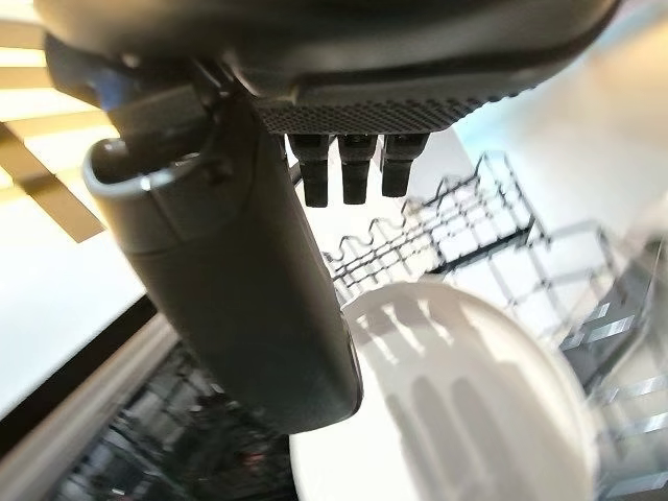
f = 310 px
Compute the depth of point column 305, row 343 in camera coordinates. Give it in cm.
6.6 centimeters

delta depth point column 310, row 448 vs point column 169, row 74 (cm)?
20.4 centimeters

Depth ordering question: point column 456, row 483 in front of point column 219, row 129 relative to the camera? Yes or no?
no

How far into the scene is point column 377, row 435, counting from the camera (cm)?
23.1 centimeters

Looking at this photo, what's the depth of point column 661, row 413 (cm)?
21.3 centimeters

